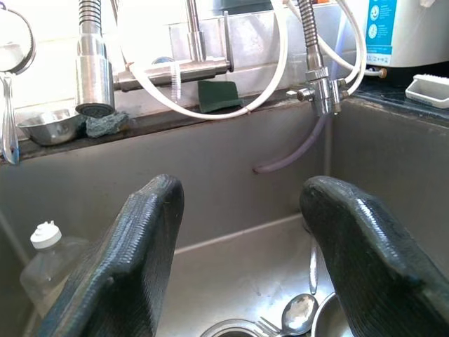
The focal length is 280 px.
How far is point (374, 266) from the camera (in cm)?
6.1
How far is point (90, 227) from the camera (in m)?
0.411
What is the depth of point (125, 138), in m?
0.383
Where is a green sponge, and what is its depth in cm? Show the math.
Location: (217, 95)
Edges: (198, 97), (237, 93)
Size in the image = √((237 − 198)² + (97 − 93)²) = 39 px
Real size ≈ 6.1 cm
Depth = focal length × real size ÷ size in the image = 280 × 6.1 ÷ 39 = 43.8 cm
